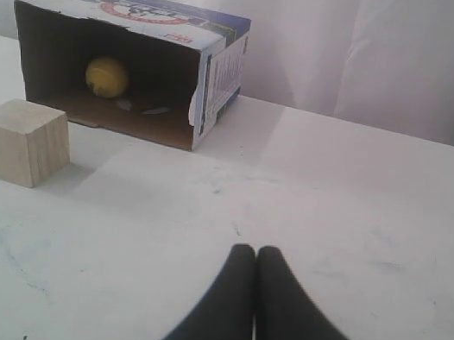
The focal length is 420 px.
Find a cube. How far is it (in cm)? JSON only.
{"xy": [24, 135], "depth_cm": 39.9}
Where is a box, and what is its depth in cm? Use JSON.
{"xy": [177, 104], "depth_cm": 65.9}
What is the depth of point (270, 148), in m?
0.588
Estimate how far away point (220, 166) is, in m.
0.525
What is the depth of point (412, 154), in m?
0.647
